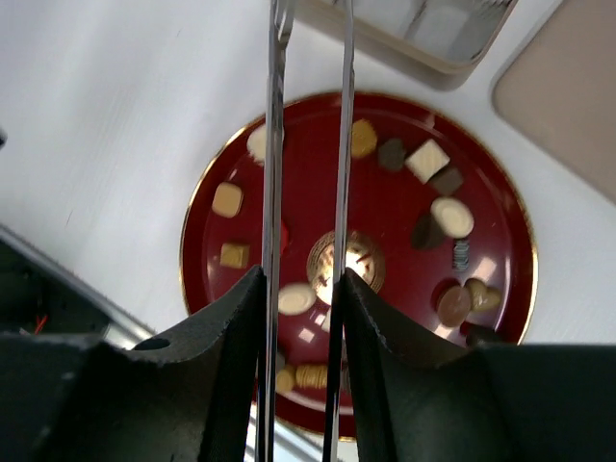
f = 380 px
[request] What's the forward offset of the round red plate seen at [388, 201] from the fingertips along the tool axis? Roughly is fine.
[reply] 15 cm
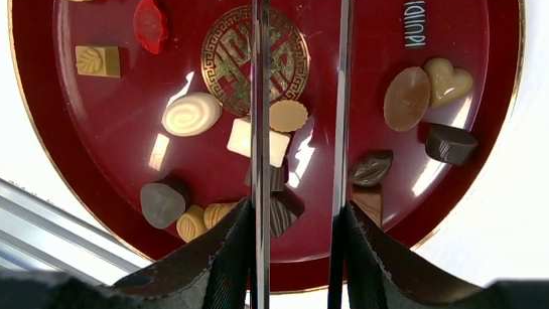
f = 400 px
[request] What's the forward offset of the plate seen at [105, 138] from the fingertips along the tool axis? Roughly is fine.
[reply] 11 cm
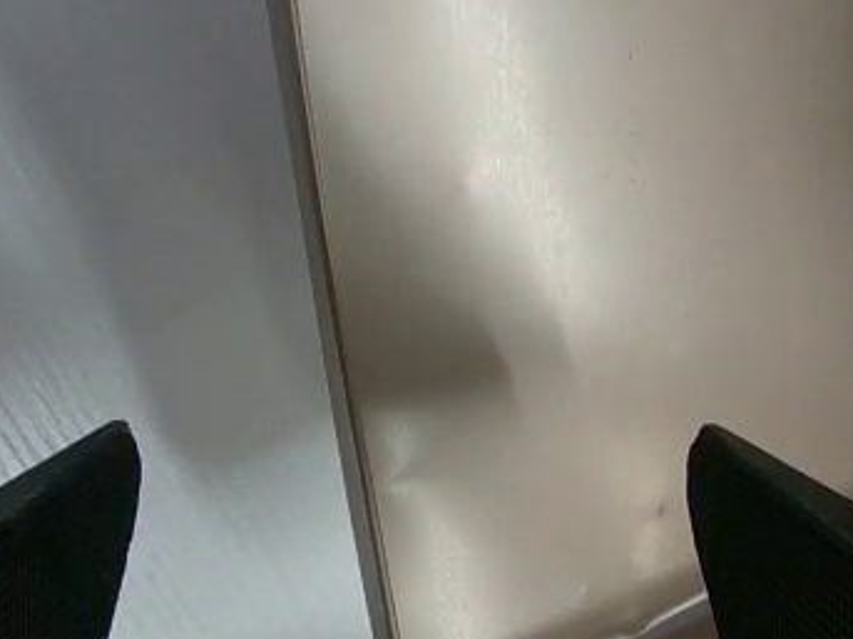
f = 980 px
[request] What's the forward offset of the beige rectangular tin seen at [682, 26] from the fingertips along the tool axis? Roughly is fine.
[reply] 7 cm
